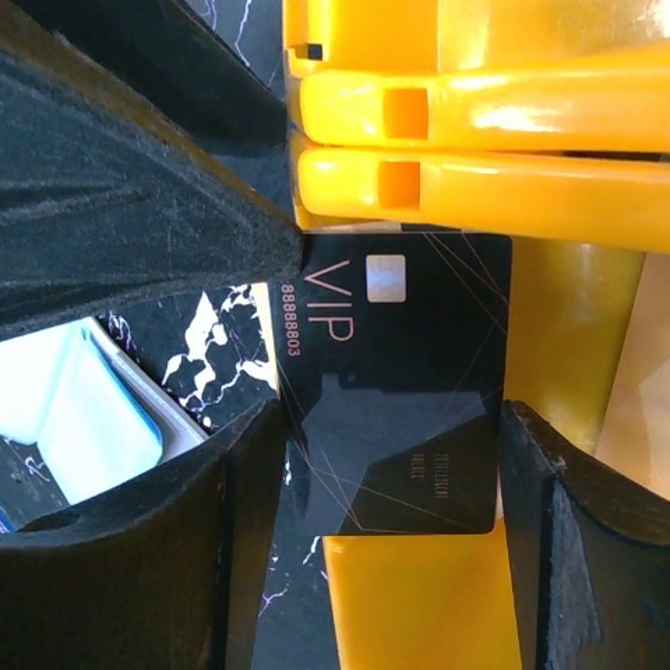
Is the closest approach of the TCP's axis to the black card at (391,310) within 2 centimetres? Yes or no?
No.
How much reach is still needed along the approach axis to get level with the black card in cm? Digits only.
0.6
